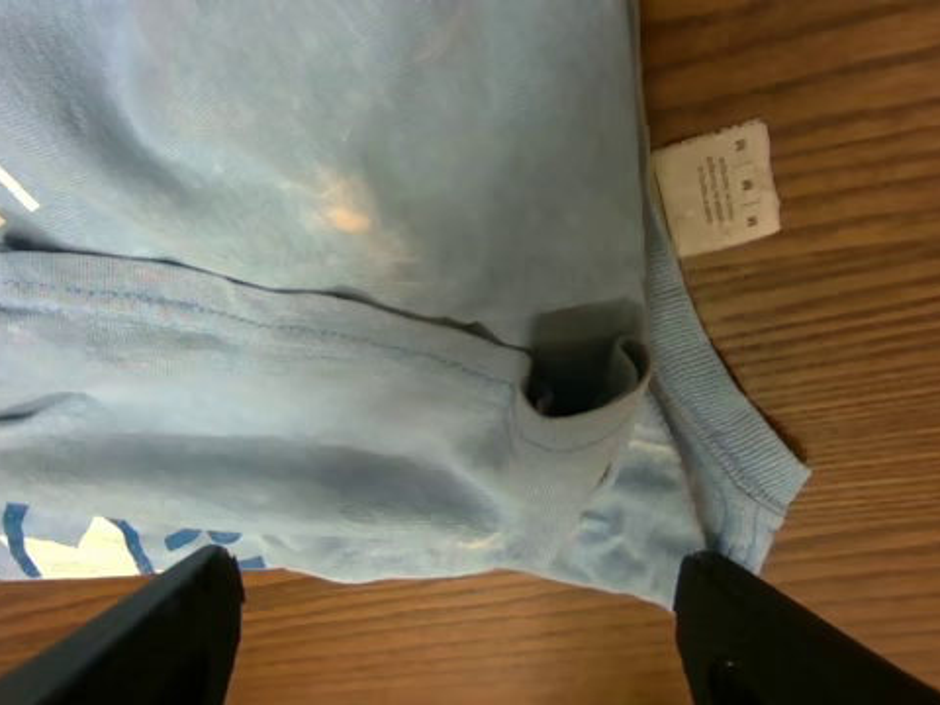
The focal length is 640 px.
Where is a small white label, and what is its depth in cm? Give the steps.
Position in the image: (711, 169)
Edge pixels: (662, 203), (770, 176)
Size in pixels = √((770 − 662)² + (203 − 176)²) = 111 px
Real size ≈ 2.3 cm
Depth = focal length × real size ÷ size in pixels = 640 × 2.3 ÷ 111 = 13.3 cm
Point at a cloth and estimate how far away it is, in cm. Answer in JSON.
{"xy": [298, 326], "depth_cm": 15.5}
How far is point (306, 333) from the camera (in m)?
0.155
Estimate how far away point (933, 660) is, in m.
0.211
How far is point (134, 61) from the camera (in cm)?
12.2
